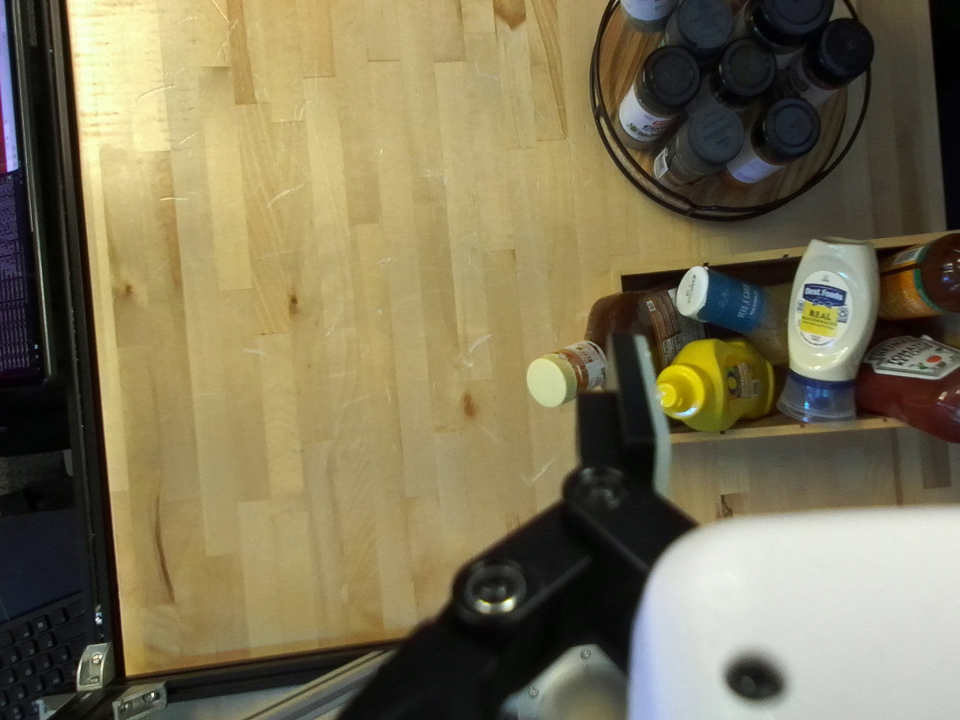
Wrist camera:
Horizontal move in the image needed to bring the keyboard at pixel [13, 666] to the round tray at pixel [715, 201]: right.
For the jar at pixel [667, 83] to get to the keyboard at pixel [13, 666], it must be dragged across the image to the left.
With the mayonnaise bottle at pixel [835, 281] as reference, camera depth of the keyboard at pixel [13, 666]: farther.
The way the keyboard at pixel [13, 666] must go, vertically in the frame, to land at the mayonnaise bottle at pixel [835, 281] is up.
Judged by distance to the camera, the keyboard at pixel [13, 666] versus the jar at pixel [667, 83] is farther.
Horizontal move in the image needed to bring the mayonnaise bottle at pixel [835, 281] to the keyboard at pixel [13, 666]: left.
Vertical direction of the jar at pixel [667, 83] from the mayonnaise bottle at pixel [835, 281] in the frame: up
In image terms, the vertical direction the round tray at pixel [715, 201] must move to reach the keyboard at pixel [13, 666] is down.
